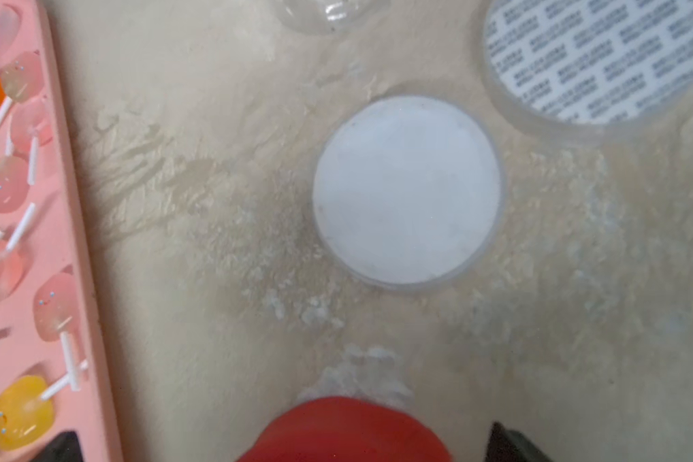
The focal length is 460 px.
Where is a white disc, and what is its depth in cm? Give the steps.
Pixel: (406, 178)
Edges: (407, 96), (407, 288)
Span in pixels = 288 - 96 = 192 px
Physical span ~ 5.5 cm
Distance = focal length * physical span / span in pixels = 460 * 5.5 / 192 = 13.2 cm
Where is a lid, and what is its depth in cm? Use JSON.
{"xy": [602, 19], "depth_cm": 12.7}
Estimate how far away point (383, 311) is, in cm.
13.7
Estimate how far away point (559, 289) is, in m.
0.123
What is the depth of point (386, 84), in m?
0.157
